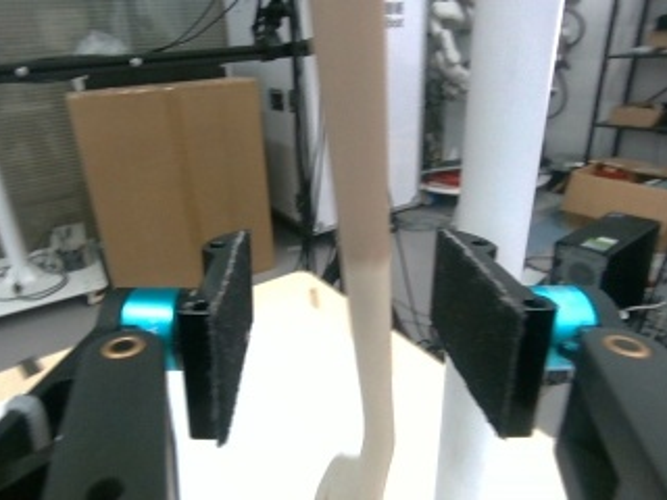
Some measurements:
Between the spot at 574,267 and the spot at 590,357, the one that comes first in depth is the spot at 590,357.
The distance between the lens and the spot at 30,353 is 1.62m.
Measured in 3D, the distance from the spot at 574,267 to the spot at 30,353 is 1.96m.
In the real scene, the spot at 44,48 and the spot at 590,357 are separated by 2.65m, point to point.
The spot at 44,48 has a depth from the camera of 2.06m.
